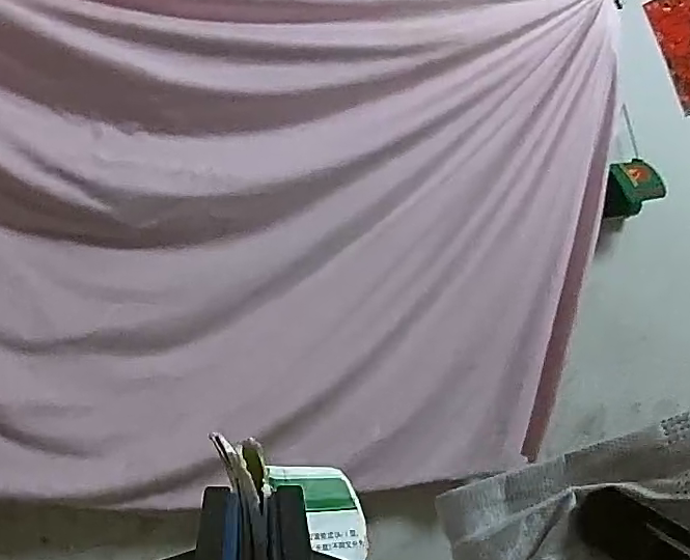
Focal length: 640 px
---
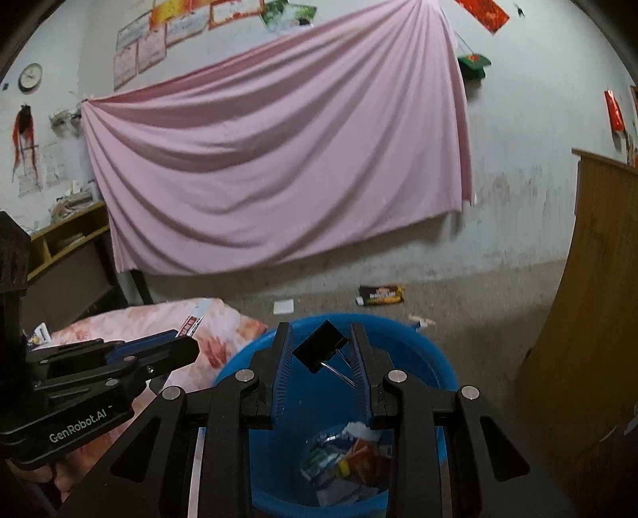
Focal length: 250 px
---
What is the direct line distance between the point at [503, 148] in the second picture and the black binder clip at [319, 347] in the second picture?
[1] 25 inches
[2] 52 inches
[2]
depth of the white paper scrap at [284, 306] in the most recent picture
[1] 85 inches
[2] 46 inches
[2]
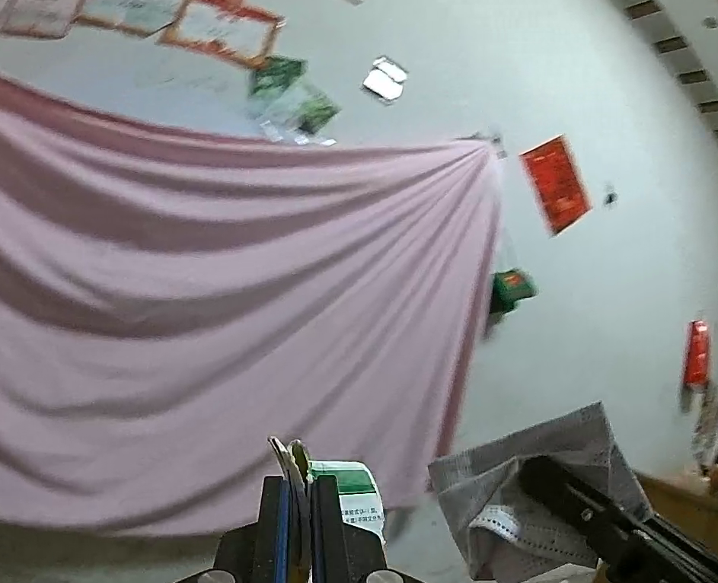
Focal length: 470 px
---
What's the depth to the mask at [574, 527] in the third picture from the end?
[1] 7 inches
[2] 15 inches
[1]
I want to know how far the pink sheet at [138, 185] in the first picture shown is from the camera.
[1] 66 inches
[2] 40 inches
[2]
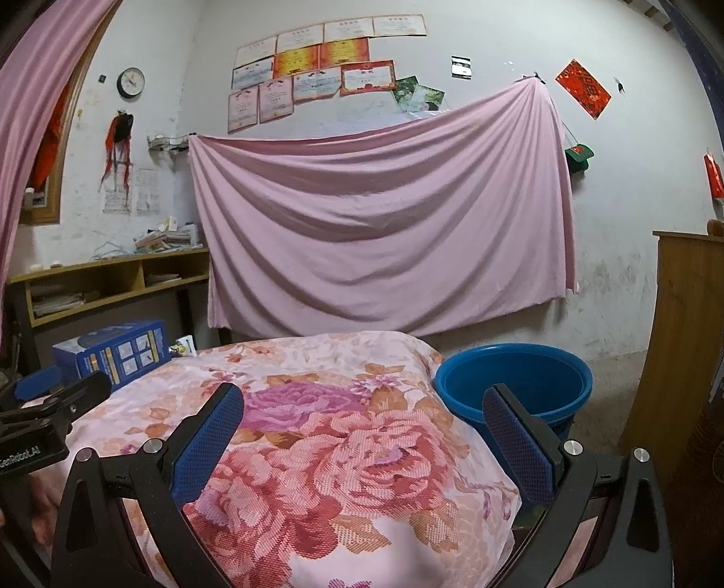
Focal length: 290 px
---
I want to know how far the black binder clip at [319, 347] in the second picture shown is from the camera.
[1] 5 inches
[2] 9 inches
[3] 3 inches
[1]
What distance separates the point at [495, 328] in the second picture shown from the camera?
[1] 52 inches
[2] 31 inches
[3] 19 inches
[2]
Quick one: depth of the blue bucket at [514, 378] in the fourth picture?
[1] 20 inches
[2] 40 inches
[1]
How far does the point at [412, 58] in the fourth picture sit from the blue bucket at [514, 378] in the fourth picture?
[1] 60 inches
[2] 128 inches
[1]
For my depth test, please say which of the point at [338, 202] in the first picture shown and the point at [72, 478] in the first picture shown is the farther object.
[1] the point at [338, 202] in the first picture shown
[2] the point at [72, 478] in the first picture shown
[1]
